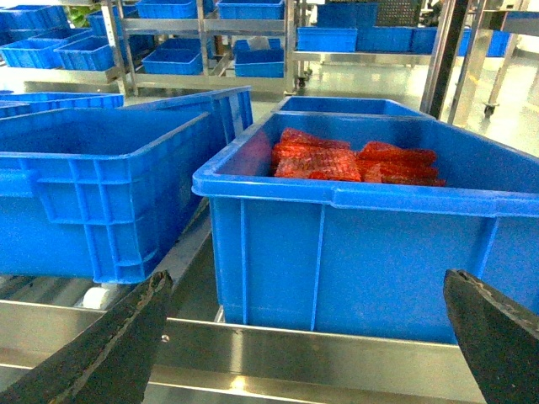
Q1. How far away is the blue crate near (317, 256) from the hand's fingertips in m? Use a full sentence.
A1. The gap from the gripper tips to the blue crate near (317, 256) is around 0.201 meters.

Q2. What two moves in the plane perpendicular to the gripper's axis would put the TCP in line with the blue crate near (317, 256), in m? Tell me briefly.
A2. Shift 0.026 meters to the right and 0.116 meters down.

